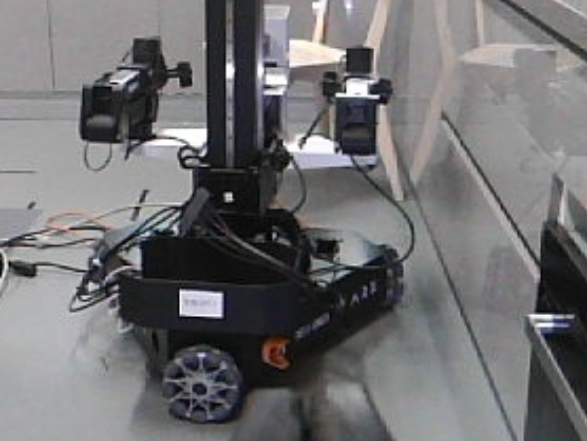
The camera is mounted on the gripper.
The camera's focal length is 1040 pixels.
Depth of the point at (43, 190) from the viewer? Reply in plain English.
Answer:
The point at (43, 190) is at a depth of 329 cm.
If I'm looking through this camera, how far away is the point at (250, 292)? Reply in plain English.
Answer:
In camera coordinates, the point at (250, 292) has a depth of 196 cm.
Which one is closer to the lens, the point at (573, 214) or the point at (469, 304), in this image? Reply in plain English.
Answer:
Of the point at (573, 214) and the point at (469, 304), the camera is closer to the point at (573, 214).
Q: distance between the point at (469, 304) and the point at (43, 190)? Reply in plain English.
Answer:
Between the point at (469, 304) and the point at (43, 190), the distance is 160 cm.
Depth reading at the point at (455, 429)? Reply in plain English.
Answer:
The range from the camera to the point at (455, 429) is 198 cm.
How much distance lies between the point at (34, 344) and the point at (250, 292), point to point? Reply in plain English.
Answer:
The point at (34, 344) and the point at (250, 292) sit about 57 cm from each other.
